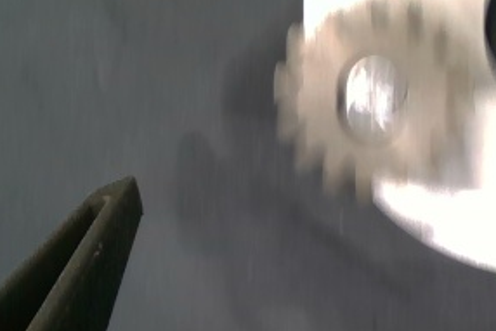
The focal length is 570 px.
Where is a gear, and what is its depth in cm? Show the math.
Location: (372, 80)
Edge pixels: (279, 130), (467, 64)
Size in the image = √((467 − 279)² + (130 − 64)²) = 199 px
Actual size ≈ 5.3 cm
Depth = focal length × actual size / size in the image = 570 × 5.3 / 199 = 15.2 cm
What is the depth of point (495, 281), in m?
0.17
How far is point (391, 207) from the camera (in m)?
0.16
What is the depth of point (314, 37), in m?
0.14
